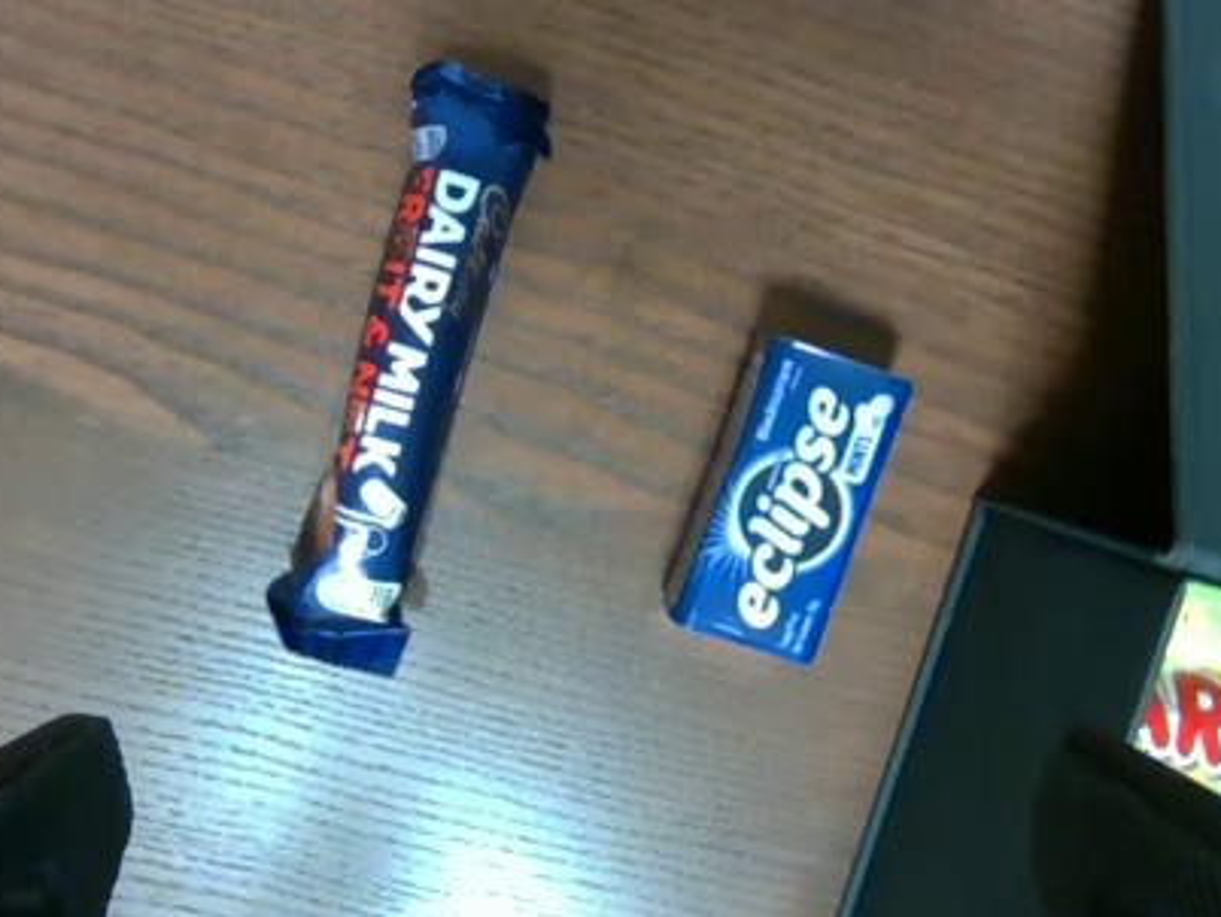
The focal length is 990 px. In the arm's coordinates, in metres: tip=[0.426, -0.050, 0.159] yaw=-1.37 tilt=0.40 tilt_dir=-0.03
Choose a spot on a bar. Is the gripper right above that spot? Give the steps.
Bar: at (396, 362)
Spot straight below the gripper: (504, 507)
Offset right in the picture ≈ -0.026 m
Offset up in the picture ≈ 0.038 m
Picture right, in the arm's axes = (cos(yaw), sin(yaw)) = (cos(-1.37), sin(-1.37)) = (0.199, -0.980)
Picture up, in the arm's axes = (-sin(yaw), cos(yaw)) = (0.980, 0.199)
Move = offset right × picture right + offset up × picture up = -0.026 × (0.199, -0.980) + 0.038 × (0.980, 0.199) = (0.032, 0.033) m
Target = tip + move = (0.426, -0.050) + (0.032, 0.033) = (0.458, -0.017) m
Distance to move = √(0.032² + 0.033²) = 0.046 m
Lined up (within 0.02 m)? 0.046 ≥ 0.02, so no
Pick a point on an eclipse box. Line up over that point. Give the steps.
Eclipse box: at (791, 496)
Spot straight below the gripper: (504, 507)
Offset right in the picture ≈ 0.070 m
Offset up in the picture ≈ 0.006 m
Picture right, in the arm's axes = (cos(yaw), sin(yaw)) = (cos(-1.37), sin(-1.37)) = (0.199, -0.980)
Picture up, in the arm's axes = (-sin(yaw), cos(yaw)) = (0.980, 0.199)
Move = offset right × picture right + offset up × picture up = 0.070 × (0.199, -0.980) + 0.006 × (0.980, 0.199) = (0.020, -0.067) m
Target = tip + move = (0.426, -0.050) + (0.020, -0.067) = (0.446, -0.117) m
Distance to move = √(0.020² + (-0.067)²) = 0.070 m
Lined up to begin with (within 0.02 m)? 0.070 ≥ 0.02, so no
